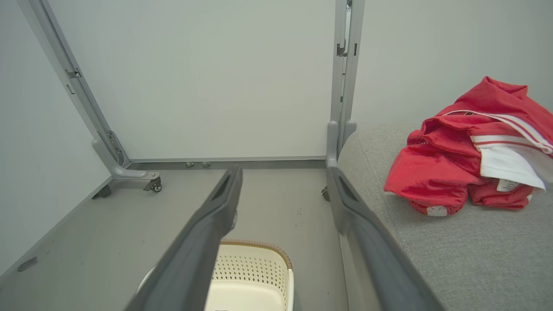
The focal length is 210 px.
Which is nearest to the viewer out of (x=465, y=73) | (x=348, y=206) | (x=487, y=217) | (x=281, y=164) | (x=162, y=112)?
(x=348, y=206)

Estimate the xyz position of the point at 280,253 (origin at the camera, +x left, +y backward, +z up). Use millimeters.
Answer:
(-11, -460, -215)

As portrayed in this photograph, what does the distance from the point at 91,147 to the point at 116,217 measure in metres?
0.290

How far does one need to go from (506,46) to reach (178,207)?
1.246m

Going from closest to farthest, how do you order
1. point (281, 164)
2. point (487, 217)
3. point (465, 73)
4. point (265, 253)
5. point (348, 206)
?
point (348, 206)
point (487, 217)
point (265, 253)
point (465, 73)
point (281, 164)

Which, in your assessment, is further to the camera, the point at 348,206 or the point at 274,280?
the point at 274,280

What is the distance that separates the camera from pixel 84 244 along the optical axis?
2.367 ft

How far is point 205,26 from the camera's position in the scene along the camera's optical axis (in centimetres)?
68.1

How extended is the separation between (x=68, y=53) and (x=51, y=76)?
0.481 ft

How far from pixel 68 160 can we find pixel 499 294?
1.102m

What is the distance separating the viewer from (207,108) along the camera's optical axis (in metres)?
0.835

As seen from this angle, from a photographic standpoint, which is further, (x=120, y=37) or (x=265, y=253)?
(x=120, y=37)

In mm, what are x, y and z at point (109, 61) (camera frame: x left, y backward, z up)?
(618, -769, 345)

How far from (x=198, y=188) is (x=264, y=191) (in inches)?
11.56

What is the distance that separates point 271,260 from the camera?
493 millimetres

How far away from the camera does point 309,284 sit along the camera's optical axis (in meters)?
0.546

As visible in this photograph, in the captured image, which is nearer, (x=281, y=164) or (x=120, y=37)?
(x=120, y=37)

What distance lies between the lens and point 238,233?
0.700 m

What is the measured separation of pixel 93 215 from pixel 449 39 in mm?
1423

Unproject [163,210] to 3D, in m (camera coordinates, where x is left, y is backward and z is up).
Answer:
(0.437, -0.826, -0.220)

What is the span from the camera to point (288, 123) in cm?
83.9

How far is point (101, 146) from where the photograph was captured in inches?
33.00

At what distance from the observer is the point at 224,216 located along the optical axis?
0.084 meters
